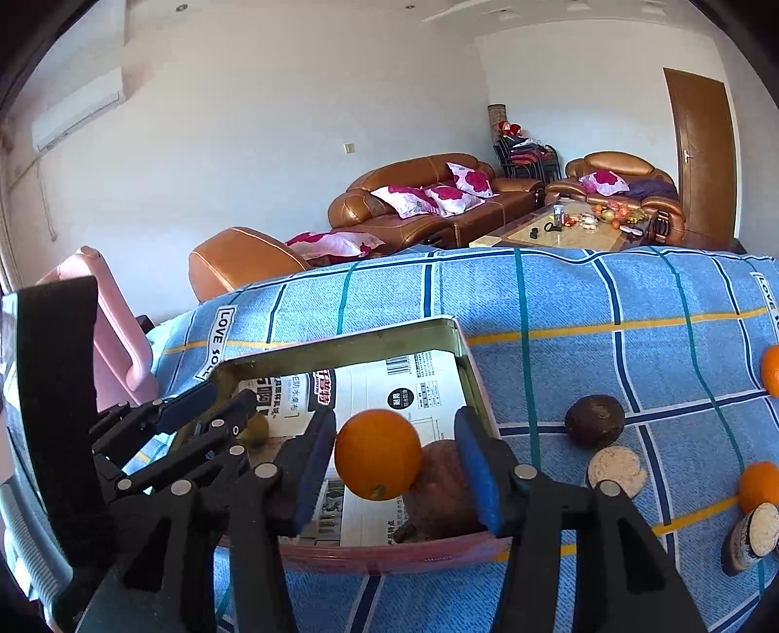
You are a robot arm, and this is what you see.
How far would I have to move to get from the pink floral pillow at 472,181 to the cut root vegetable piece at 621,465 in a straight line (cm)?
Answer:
288.2 centimetres.
